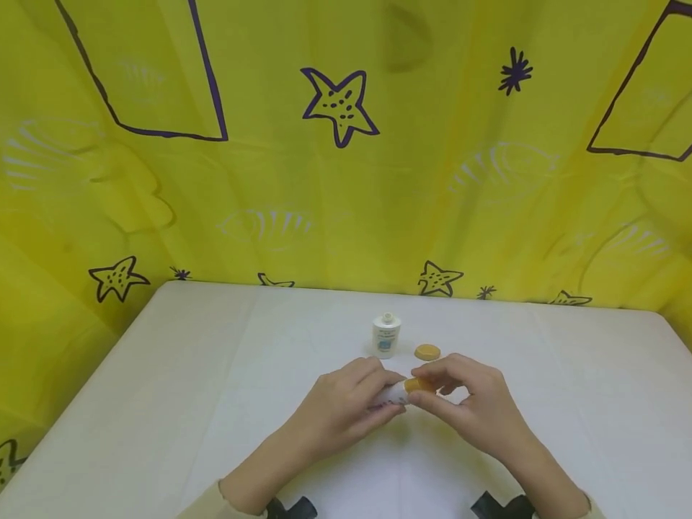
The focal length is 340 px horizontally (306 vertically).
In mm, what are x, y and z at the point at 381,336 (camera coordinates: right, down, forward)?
(55, 131, 514)

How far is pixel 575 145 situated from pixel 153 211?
0.631 metres

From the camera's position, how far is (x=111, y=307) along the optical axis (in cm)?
65.5

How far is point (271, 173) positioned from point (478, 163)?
0.292m

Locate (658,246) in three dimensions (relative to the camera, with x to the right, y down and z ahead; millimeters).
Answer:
(510, -24, 505)

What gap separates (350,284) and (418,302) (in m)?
0.140

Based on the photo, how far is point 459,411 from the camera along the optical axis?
0.346 metres

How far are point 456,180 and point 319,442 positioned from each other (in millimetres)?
403

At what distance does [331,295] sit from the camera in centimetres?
67.0

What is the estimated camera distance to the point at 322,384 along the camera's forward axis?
1.302 ft

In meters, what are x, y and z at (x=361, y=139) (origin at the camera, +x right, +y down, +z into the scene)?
(0.021, -0.173, 0.443)

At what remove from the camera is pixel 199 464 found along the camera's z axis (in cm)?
45.5

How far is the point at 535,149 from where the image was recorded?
42.3 centimetres

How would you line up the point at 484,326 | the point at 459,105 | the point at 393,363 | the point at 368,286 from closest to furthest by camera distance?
the point at 459,105
the point at 393,363
the point at 484,326
the point at 368,286

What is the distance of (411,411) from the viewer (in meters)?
0.496

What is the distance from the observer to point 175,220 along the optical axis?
593mm

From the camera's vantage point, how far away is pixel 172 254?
0.665m

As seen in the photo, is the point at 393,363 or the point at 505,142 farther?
the point at 393,363

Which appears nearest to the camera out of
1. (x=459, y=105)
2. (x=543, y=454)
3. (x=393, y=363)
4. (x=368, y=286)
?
(x=543, y=454)

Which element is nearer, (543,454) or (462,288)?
(543,454)

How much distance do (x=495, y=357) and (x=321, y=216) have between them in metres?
0.394

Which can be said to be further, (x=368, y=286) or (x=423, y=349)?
(x=368, y=286)

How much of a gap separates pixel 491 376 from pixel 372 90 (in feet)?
1.238
